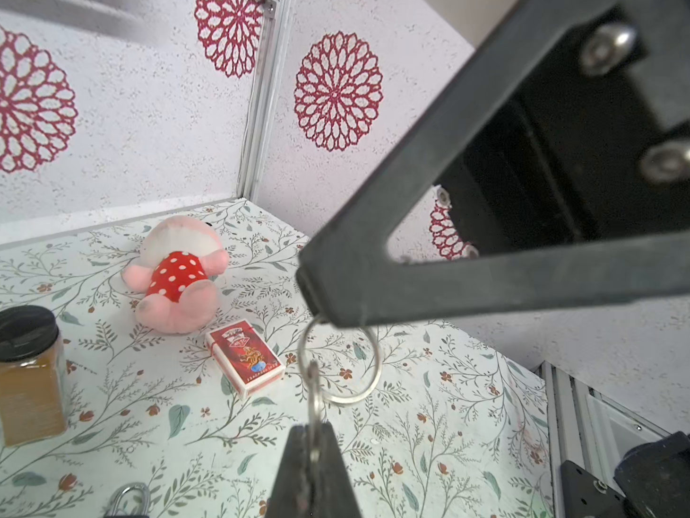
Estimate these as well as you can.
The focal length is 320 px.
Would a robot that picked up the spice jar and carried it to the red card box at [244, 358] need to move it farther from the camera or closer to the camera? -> farther
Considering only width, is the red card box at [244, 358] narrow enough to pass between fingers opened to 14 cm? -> yes
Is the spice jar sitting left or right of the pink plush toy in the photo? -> left
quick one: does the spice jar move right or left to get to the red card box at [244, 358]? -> right
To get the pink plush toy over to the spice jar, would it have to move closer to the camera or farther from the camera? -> closer
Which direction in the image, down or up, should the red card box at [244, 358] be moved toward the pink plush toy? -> up
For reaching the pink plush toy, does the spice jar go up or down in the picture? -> up
